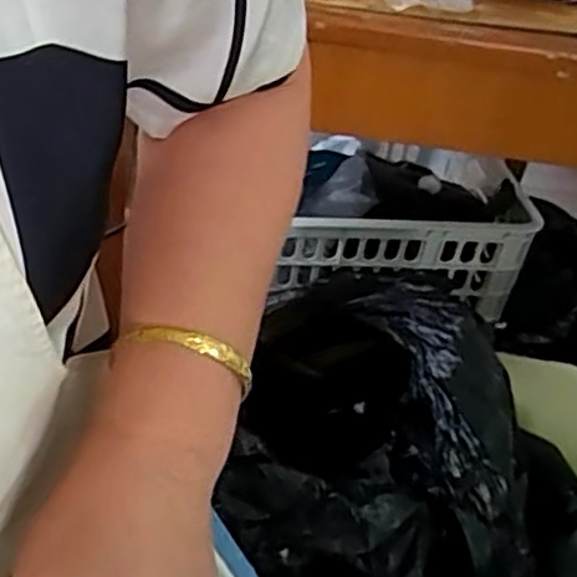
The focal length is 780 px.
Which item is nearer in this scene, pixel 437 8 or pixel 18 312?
pixel 18 312

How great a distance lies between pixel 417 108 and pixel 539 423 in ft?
1.212

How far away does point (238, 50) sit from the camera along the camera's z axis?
311mm

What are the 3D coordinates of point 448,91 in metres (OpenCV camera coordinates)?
(0.133, -0.166, 0.654)

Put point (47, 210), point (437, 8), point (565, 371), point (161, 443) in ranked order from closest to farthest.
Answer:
point (47, 210)
point (161, 443)
point (437, 8)
point (565, 371)

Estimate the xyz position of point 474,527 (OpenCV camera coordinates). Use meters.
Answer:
(0.148, 0.191, 0.657)

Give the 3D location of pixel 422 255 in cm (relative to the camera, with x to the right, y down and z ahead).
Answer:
(16.5, -4.3, 98.5)

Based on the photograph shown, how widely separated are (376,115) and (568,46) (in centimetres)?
16.2

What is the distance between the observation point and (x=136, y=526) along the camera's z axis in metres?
0.267

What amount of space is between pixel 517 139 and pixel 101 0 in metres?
0.541

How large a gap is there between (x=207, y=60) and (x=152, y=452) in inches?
6.08

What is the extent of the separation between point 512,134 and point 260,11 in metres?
0.423

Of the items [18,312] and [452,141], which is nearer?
[18,312]

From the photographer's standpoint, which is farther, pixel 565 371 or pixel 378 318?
pixel 565 371

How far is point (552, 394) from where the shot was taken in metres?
0.844

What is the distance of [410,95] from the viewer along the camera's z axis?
2.142 ft

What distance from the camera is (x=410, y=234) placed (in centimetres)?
95.7

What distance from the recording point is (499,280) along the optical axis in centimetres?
102.9

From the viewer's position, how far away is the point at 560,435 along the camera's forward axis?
827 mm

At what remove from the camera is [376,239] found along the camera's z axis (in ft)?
3.171

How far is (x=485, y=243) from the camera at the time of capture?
99.5cm

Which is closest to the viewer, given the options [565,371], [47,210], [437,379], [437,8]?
[47,210]

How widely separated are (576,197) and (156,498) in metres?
1.513
